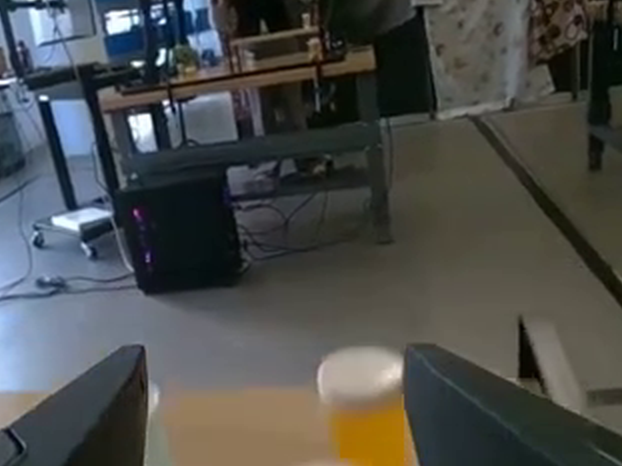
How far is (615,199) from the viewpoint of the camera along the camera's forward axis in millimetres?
3364

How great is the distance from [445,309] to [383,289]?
0.969 feet

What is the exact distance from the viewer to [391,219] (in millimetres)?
3409

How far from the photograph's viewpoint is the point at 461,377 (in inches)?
3.69

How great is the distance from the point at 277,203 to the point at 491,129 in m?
1.99

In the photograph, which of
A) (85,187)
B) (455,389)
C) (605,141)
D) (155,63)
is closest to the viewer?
(455,389)

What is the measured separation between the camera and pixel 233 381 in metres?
2.14

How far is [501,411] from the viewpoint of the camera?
8.2 centimetres

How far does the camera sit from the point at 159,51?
319.0 centimetres

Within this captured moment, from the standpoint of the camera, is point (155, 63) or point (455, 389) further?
point (155, 63)

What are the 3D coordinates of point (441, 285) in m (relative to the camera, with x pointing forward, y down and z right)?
(2.692, 0.212, 0.511)

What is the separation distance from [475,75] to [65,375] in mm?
3718

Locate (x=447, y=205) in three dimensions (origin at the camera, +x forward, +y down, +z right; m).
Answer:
(3.520, -0.142, 0.694)

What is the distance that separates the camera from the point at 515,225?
126.00 inches

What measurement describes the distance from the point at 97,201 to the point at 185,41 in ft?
3.47

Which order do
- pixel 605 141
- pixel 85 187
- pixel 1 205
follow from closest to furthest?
pixel 605 141, pixel 85 187, pixel 1 205

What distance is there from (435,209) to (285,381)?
1651mm

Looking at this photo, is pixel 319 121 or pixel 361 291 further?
pixel 319 121

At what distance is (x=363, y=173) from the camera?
333.3cm

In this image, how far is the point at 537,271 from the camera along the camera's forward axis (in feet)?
8.98

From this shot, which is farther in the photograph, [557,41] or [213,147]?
[557,41]

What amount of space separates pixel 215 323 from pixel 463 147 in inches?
100.95

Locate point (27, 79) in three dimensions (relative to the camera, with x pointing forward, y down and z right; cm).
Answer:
(295.3, -73.3, -134.6)
